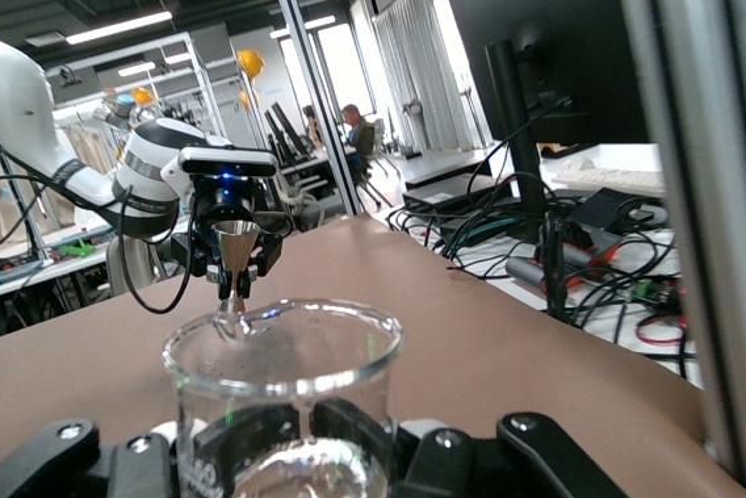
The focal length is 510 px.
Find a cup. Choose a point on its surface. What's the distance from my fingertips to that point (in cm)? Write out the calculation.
Where the fingertips would meet: pixel (308, 389), depth ≈ 16.4 cm
Cup: pixel (288, 431), depth ≈ 9.7 cm
Forward = object depth - fingertip depth = 9.7 - 16.4 = -6.7 cm
Right of the fingertips ≈ 0.1 cm
Down from the fingertips ≈ -1.6 cm
Distance = √(forward² + right² + down²) = √((-6.7)² + 0.1² + (-1.6)²) = 6.9 cm
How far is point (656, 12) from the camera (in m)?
0.25
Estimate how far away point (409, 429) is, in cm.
11.8
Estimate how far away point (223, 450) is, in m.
0.10
